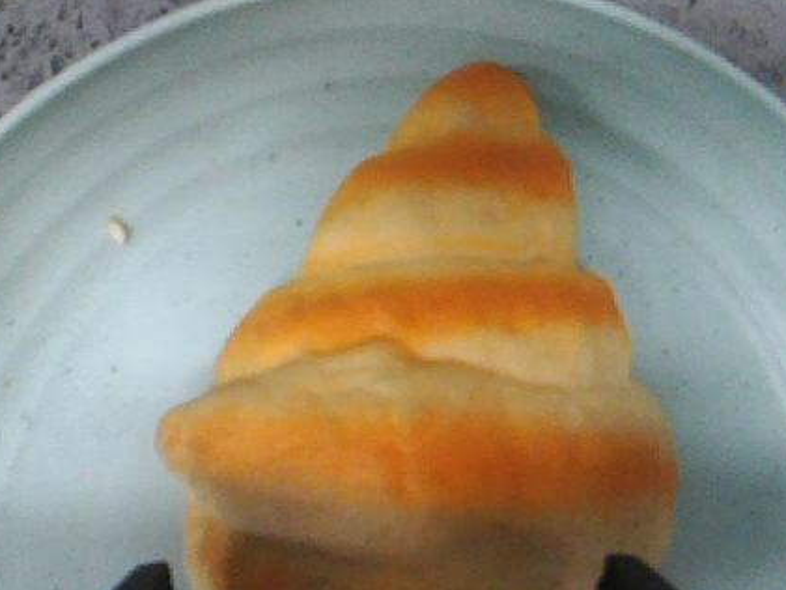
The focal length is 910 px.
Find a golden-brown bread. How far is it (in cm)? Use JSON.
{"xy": [422, 447], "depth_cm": 12.6}
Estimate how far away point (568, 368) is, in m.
0.139
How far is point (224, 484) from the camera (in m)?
0.133
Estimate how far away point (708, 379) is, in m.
0.186
